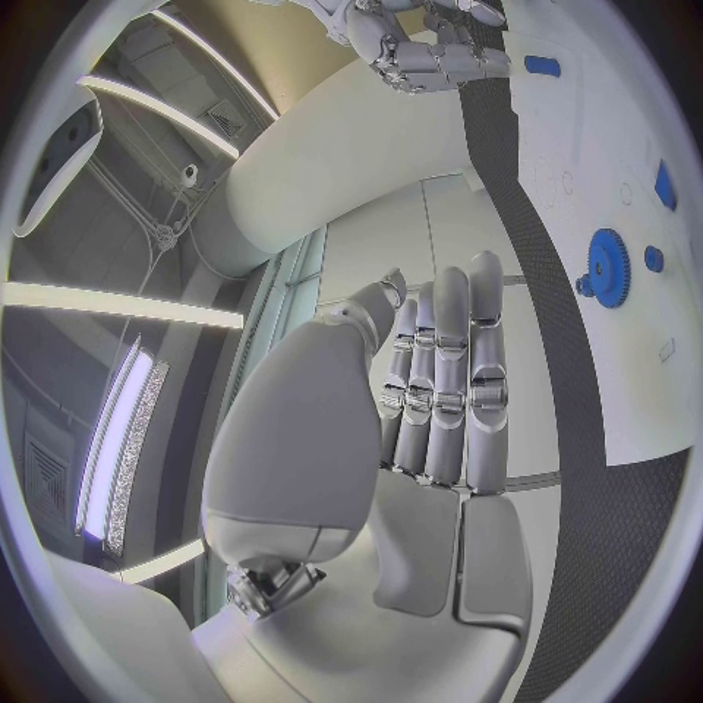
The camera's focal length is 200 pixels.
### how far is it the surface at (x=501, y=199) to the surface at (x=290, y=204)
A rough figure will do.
Approx. 1.3 m

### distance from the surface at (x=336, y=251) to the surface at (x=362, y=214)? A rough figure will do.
Approx. 0.4 m

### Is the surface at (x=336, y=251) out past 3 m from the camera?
No

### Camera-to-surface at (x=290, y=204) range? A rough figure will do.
Approx. 1.2 m

